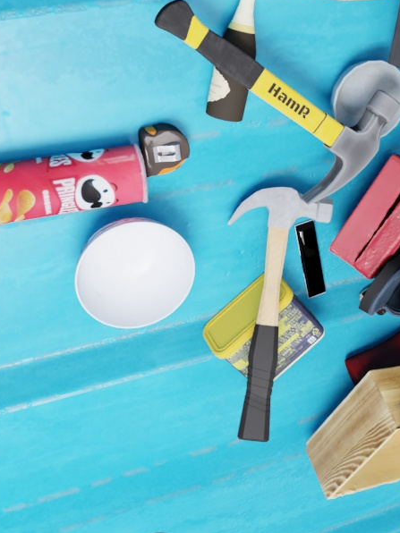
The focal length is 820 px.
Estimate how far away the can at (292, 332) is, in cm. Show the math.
Endpoints: (214, 355), (290, 288)
Real span ≈ 14.1 cm
Span in pixels = √((290 - 214)² + (355 - 288)²) = 101 px
Depth = focal length · real span / span in pixels = 820 · 14.1 / 101 = 114.5 cm
